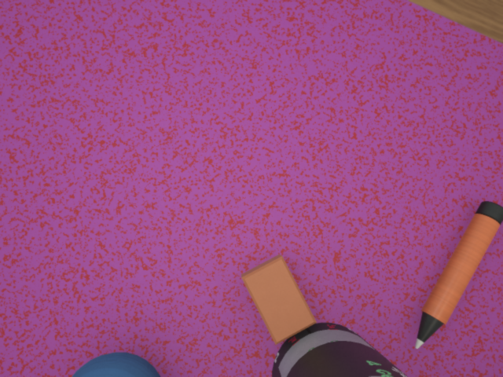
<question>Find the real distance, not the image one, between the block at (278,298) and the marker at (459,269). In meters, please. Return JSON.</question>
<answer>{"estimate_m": 0.113}</answer>
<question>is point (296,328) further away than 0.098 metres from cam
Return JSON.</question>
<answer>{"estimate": true}</answer>
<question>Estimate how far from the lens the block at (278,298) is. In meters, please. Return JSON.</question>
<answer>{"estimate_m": 0.241}</answer>
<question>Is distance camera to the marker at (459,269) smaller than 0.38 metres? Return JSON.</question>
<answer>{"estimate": true}</answer>
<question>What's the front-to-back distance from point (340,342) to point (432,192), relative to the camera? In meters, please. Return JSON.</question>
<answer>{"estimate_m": 0.060}</answer>
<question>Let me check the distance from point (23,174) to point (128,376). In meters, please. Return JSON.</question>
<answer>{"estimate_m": 0.142}</answer>
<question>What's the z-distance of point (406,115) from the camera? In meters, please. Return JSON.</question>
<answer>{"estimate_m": 0.275}</answer>
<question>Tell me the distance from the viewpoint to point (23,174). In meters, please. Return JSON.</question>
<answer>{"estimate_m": 0.261}</answer>
